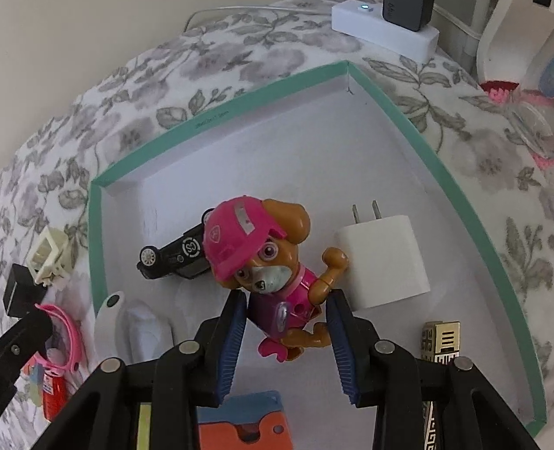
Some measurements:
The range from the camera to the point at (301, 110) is 199 millimeters.
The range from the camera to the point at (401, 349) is 73 millimeters.
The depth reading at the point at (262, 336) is 145 millimeters.
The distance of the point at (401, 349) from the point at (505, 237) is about 135 millimeters.
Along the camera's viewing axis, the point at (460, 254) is 137 millimeters out.
